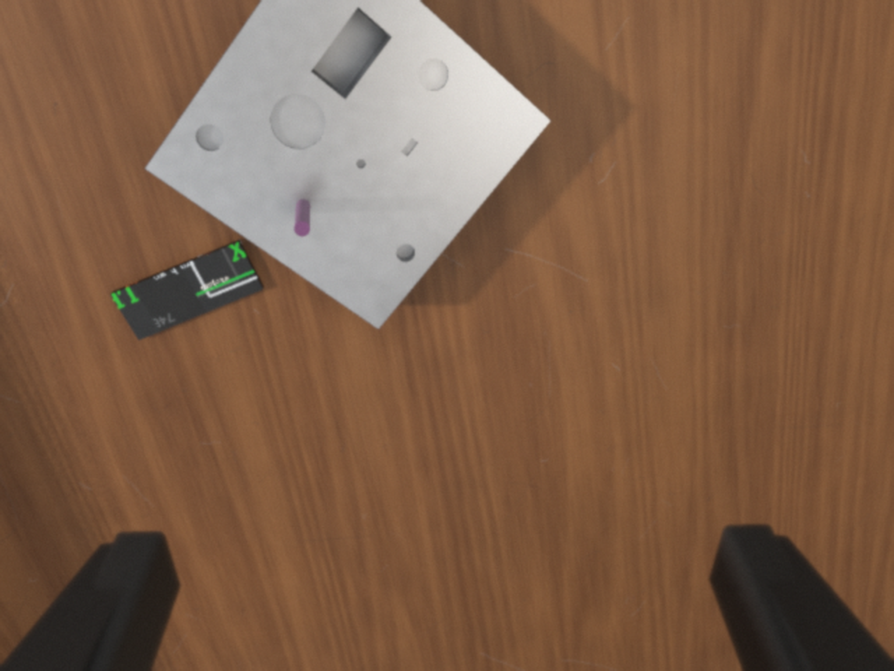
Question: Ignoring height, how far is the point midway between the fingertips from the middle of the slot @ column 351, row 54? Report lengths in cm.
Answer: 5.3

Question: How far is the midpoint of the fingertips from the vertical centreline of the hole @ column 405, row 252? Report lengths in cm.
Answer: 6.1

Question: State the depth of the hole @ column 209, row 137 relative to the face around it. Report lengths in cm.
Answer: 0.5

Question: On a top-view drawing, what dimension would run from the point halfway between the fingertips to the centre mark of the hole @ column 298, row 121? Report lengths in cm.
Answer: 3.3

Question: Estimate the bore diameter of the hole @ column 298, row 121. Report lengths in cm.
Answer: 2.8

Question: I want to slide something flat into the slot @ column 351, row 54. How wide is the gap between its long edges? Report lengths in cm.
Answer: 2.2

